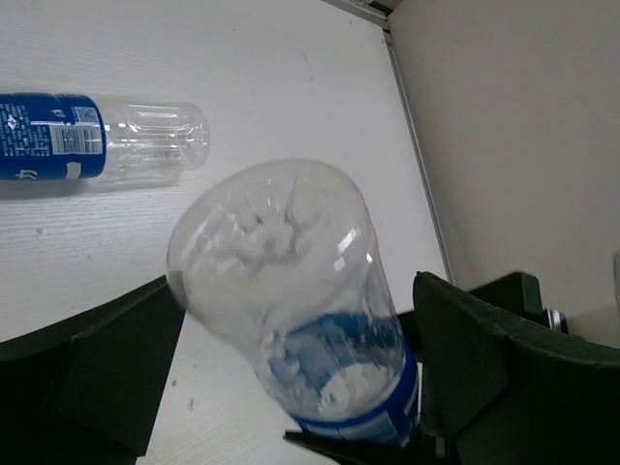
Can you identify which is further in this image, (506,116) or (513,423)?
(506,116)

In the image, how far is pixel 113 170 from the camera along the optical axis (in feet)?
1.130

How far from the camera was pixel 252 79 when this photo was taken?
1.592 feet

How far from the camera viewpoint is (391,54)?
0.773 m

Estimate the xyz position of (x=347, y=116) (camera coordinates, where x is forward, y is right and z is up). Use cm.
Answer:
(61.5, 5.6, 19.7)

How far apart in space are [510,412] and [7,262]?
33.5cm

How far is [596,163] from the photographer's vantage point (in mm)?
615

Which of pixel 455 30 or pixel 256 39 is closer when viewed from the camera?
pixel 256 39

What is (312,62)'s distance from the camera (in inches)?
22.78

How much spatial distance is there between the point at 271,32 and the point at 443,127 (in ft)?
1.371

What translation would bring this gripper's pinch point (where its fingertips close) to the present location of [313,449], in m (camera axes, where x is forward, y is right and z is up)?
(0.033, 0.006, -0.087)

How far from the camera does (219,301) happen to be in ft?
0.482

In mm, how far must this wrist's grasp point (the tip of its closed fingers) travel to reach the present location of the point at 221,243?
33

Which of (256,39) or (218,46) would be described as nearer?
(218,46)

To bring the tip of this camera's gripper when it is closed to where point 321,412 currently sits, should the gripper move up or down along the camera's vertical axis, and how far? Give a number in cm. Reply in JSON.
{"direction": "down", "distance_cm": 5.8}

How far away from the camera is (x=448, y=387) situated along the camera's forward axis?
0.368ft

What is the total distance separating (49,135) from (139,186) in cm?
10.1

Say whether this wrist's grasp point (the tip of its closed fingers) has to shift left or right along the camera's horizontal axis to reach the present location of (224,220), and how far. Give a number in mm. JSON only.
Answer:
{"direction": "left", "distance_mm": 30}

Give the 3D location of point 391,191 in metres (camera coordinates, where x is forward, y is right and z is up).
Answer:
(0.665, 0.138, 0.082)

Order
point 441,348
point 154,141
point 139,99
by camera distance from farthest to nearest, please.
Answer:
point 139,99 → point 154,141 → point 441,348

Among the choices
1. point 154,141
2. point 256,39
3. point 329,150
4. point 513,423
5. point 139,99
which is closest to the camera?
point 513,423

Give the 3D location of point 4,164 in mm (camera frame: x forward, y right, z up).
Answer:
(253, -208, 50)

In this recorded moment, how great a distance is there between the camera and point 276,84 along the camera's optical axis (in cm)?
51.4

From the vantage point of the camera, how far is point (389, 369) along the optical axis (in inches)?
6.58

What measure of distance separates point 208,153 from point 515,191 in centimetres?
57.6

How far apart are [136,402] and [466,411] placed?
0.092 meters

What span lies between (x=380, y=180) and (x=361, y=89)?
0.542ft
